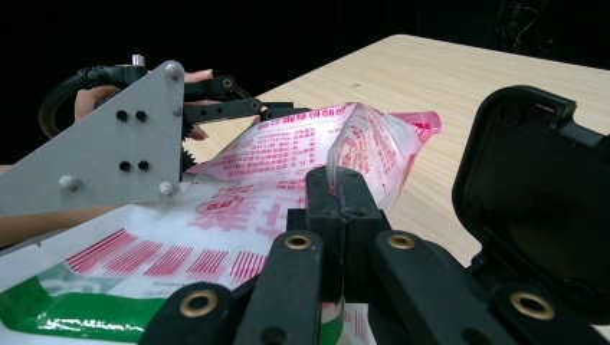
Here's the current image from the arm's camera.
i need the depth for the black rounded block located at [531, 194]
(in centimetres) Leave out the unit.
11.9

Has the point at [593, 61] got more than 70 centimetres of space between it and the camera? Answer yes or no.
yes

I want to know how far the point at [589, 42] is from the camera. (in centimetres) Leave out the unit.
134.7

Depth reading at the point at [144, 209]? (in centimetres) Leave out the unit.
13.7

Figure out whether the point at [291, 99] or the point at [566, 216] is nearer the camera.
point at [566, 216]

